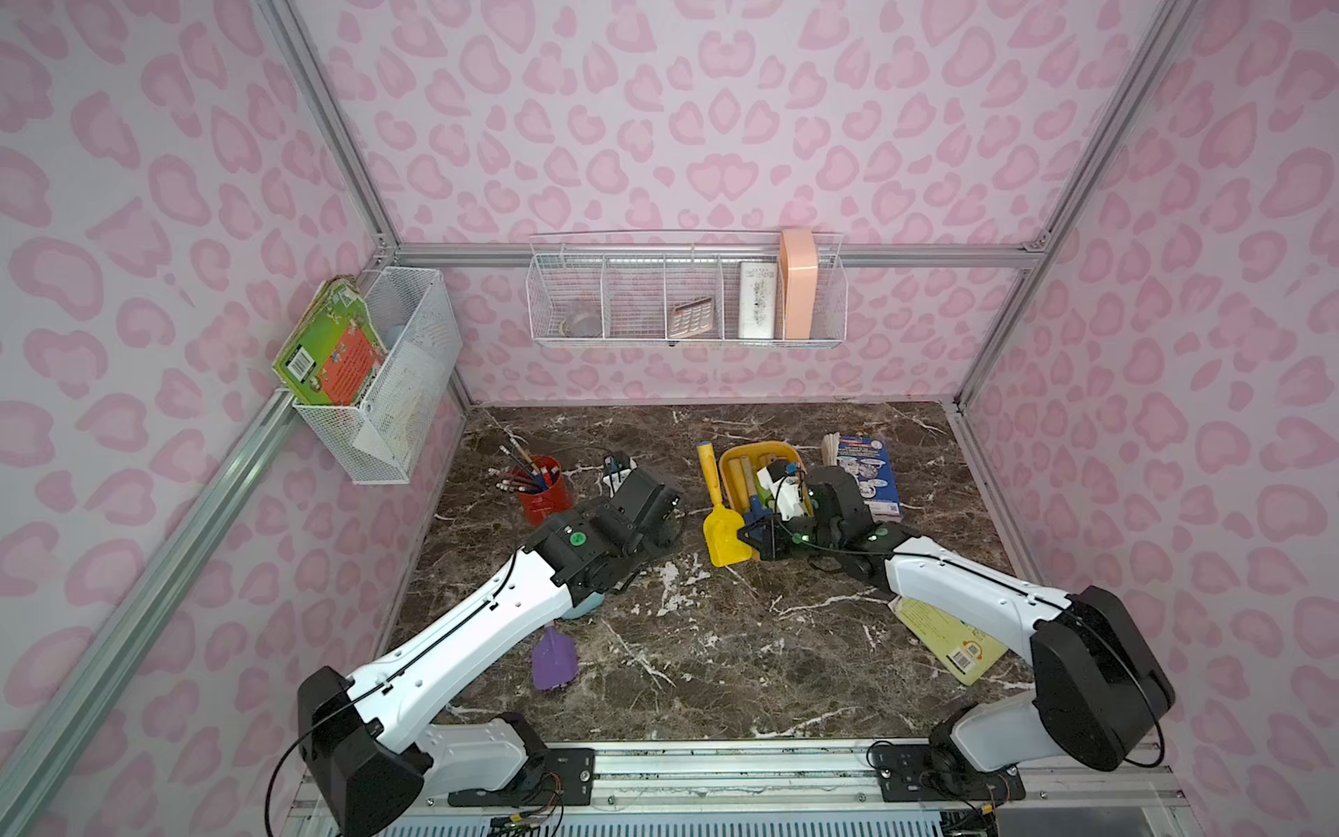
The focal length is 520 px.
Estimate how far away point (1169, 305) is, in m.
0.751
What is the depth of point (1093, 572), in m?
0.901
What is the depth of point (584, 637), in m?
0.887
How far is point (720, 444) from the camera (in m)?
1.155
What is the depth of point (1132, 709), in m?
0.437
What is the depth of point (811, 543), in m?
0.735
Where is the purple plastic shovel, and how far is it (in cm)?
(556, 656), 86.1 cm
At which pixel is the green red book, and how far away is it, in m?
(333, 353), 0.731 m
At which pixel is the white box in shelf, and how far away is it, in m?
(757, 291), 0.944 m
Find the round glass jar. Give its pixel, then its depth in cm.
(585, 322), 94.5 cm
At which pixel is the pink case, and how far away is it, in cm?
(798, 256), 82.8 cm
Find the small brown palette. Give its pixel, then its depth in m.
(687, 318), 0.972 m
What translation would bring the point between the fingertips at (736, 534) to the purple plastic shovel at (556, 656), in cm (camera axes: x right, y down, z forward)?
-29.7, 20.4, 1.6
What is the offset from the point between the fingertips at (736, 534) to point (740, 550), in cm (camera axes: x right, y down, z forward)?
0.6, 2.6, 0.2
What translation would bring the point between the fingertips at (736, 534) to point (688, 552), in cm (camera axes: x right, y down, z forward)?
-7.8, 5.7, 14.0
